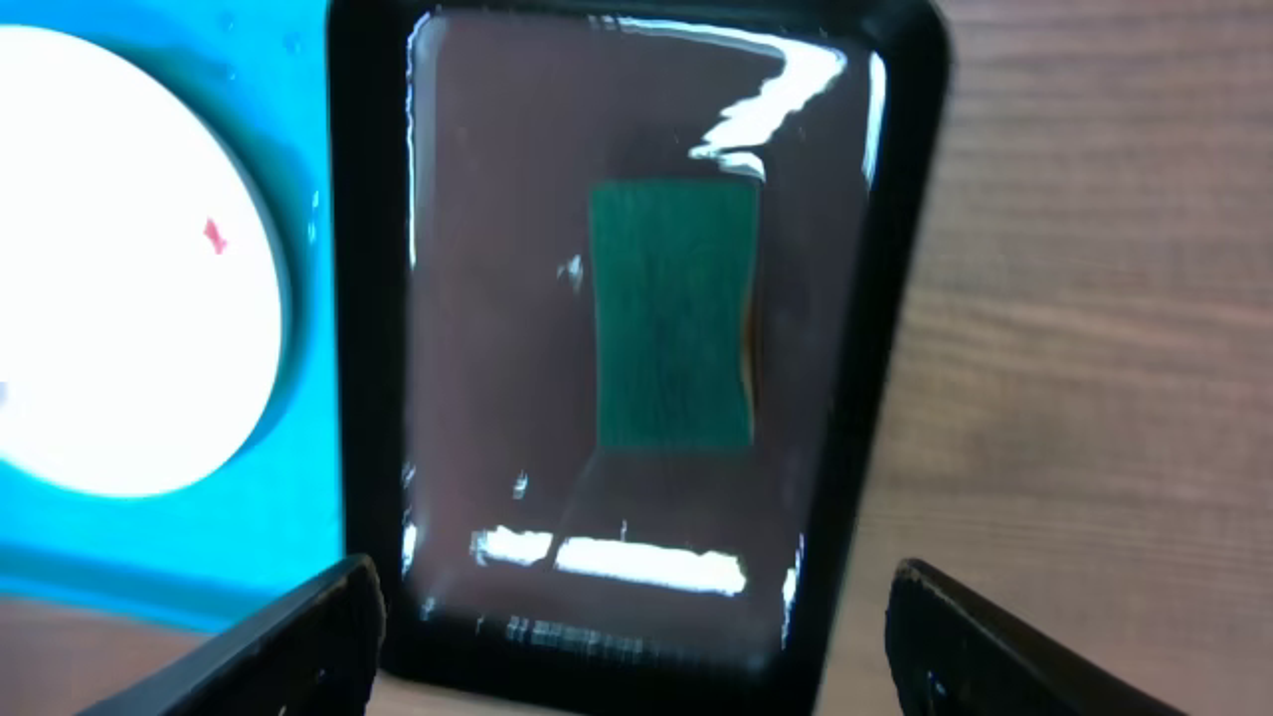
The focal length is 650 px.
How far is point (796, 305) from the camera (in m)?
0.237
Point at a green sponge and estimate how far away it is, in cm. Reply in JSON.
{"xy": [673, 225], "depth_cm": 20.9}
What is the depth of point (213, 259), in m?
0.263
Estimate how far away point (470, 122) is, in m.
0.236
